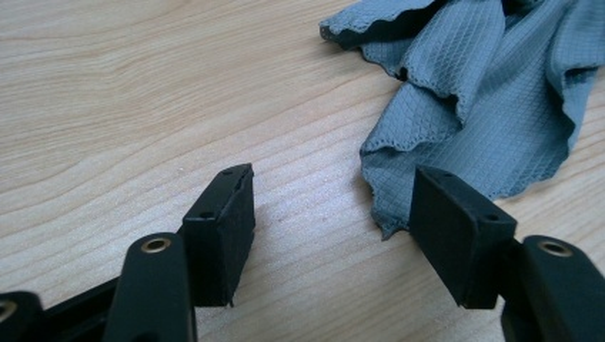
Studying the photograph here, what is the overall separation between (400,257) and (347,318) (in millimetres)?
26

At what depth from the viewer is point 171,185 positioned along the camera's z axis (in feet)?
0.380

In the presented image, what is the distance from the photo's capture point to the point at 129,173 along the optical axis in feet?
0.389

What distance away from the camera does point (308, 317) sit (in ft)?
0.306

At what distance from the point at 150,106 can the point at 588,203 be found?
0.178m

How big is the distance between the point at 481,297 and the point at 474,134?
0.064m

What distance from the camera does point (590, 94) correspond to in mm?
141

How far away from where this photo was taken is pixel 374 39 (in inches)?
5.98

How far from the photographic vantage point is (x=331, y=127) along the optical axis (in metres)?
0.130

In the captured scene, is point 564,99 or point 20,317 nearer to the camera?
point 20,317

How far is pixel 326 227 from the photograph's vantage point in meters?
0.108

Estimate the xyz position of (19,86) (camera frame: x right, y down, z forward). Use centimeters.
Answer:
(-13.1, -3.9, 14.2)

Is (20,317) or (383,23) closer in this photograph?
(20,317)

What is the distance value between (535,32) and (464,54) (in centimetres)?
4.2

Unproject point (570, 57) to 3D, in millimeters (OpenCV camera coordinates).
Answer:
(118, -50, 136)

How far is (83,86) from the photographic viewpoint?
142 mm

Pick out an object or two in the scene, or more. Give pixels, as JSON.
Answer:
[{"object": "cloth", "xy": [484, 91]}]

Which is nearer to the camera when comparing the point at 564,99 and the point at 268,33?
the point at 564,99
